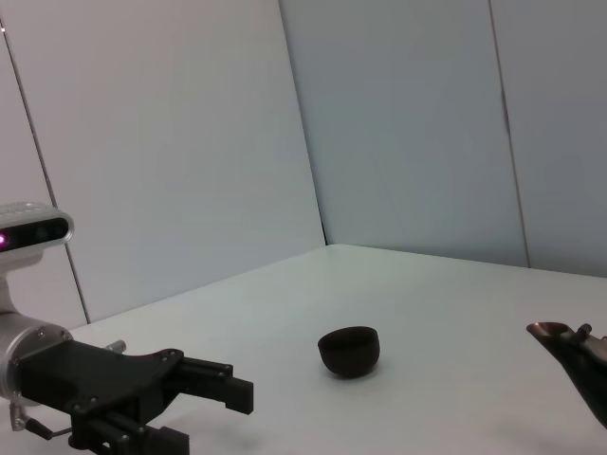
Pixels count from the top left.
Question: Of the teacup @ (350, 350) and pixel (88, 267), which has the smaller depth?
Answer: The teacup @ (350, 350) is closer to the camera.

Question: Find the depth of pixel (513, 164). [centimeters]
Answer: 66.8 cm.

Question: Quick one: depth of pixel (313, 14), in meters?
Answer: The camera is 0.856 m from pixel (313, 14).

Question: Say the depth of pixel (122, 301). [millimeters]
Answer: Close to 835 mm.

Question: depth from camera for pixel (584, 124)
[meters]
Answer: 0.586 m from the camera.

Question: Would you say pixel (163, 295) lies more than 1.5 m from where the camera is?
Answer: no

